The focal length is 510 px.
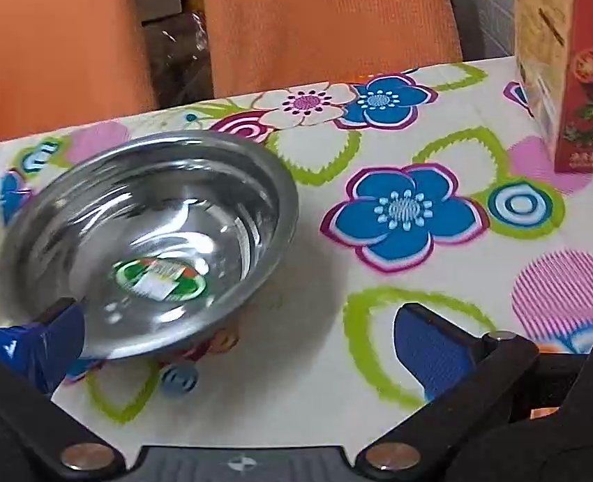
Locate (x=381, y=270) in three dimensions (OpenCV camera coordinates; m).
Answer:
(0.041, 0.015, 0.253)

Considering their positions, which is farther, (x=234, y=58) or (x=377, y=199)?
(x=234, y=58)

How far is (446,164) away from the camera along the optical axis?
0.989 feet

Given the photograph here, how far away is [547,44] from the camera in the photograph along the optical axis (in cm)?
26.2

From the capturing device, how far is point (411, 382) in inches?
8.16

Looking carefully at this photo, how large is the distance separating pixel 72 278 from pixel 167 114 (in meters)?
0.183

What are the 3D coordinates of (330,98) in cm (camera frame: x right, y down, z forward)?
(2.6, -10.4, 37.3)

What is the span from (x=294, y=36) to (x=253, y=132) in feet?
1.509

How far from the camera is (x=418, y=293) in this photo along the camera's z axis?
0.785ft

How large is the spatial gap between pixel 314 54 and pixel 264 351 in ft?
2.066

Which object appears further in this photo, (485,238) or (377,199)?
(377,199)

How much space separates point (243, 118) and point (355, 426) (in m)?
0.244

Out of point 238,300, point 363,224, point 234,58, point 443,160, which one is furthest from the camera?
point 234,58

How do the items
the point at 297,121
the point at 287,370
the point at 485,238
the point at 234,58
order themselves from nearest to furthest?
the point at 287,370 → the point at 485,238 → the point at 297,121 → the point at 234,58

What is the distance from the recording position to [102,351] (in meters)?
0.186

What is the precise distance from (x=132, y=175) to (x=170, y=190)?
23 mm

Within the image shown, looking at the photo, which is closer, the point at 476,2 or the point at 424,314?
the point at 424,314

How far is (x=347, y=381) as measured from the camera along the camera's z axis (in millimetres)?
212

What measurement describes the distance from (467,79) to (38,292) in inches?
12.75

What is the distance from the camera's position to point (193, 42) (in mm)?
978

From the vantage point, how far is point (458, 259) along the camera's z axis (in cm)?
25.0

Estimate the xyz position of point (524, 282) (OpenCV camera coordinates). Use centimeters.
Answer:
(10.9, 2.2, 23.2)

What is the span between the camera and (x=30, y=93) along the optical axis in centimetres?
77.0
